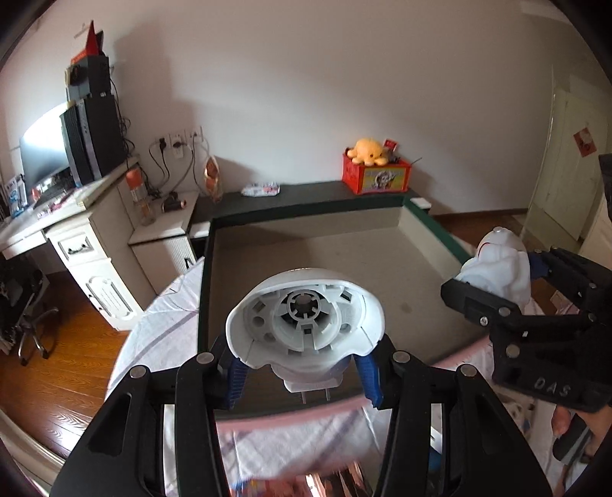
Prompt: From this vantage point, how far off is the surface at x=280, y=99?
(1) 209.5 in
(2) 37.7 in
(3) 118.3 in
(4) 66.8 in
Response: 2

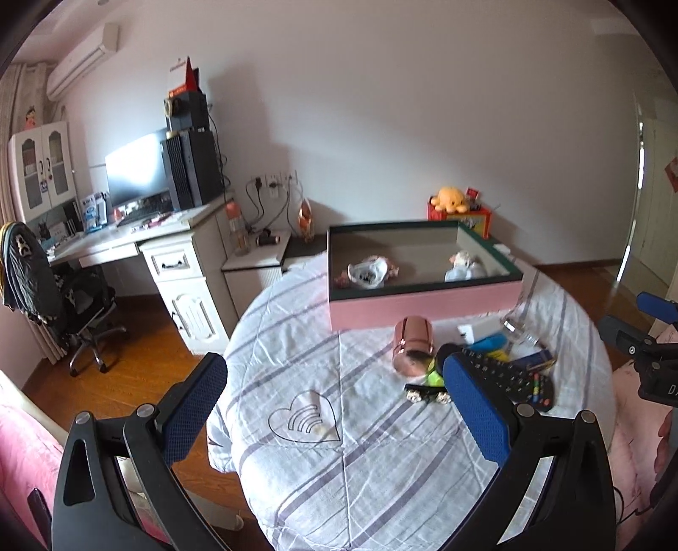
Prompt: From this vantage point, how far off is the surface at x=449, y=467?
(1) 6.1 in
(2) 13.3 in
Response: 1

